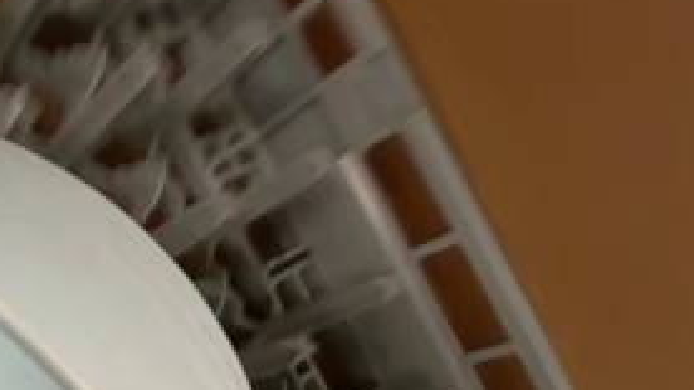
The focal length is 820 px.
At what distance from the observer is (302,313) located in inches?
14.51

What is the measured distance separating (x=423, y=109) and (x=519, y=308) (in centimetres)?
9.2

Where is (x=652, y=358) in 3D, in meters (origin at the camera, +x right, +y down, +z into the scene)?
(0.171, 0.093, 0.473)

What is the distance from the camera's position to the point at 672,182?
0.445 m

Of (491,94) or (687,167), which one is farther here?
(491,94)

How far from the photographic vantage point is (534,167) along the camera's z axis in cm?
48.9

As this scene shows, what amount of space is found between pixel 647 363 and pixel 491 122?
0.165m

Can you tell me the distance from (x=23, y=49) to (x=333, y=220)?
15.0cm

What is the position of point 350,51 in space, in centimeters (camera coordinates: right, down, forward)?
(0.0, -5.9, 35.5)

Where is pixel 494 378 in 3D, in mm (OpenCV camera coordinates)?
(64, 82, 362)

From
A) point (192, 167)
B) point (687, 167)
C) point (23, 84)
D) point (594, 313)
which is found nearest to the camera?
point (23, 84)

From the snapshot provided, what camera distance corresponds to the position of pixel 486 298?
355 mm

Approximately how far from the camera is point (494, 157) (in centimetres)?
50.3

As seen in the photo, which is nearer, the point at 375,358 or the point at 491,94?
the point at 375,358

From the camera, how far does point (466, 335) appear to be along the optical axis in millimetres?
364

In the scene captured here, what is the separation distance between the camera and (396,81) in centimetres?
34.7

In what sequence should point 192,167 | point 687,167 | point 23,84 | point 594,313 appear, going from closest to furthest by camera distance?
1. point 23,84
2. point 192,167
3. point 687,167
4. point 594,313

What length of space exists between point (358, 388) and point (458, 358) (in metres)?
0.050

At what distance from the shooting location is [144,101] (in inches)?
13.72

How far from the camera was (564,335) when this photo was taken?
1.637 feet

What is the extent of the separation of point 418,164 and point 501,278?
0.059 meters

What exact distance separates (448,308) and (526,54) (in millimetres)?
177

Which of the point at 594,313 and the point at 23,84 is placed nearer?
the point at 23,84
